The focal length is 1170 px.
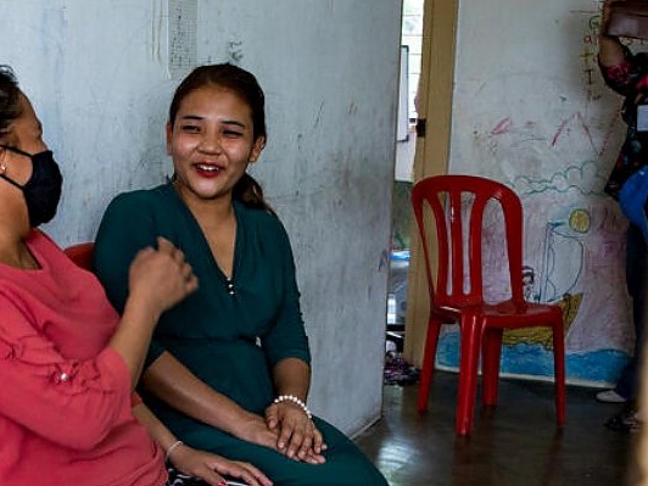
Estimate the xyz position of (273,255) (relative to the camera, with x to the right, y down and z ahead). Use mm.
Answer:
(-101, 24, 2332)

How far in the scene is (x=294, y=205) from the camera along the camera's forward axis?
3.27 m

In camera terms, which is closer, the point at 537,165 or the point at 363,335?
the point at 363,335

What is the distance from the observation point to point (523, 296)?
4.57 m

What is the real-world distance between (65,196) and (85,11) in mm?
354

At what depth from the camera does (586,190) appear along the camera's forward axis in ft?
15.7

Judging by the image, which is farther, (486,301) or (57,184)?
(486,301)

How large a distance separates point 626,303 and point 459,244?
0.89 m

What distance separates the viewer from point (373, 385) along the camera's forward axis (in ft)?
13.6

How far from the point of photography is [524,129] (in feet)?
15.8

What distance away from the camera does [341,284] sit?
12.2ft

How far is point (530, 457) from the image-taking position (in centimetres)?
394

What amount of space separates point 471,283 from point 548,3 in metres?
1.16

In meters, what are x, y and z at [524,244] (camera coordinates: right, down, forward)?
(0.80, 0.01, 4.95)

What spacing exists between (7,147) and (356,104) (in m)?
2.12

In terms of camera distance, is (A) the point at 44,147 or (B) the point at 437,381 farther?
(B) the point at 437,381

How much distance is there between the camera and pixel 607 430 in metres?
4.31

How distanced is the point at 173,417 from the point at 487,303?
8.20 ft

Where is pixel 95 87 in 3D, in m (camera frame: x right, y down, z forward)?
(-0.44, -0.30, 2.25)

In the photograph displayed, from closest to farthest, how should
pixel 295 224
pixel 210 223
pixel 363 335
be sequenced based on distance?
1. pixel 210 223
2. pixel 295 224
3. pixel 363 335

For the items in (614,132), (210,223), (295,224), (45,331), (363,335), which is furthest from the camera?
(614,132)

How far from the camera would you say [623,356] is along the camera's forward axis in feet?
15.9

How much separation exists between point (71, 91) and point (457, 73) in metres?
2.91
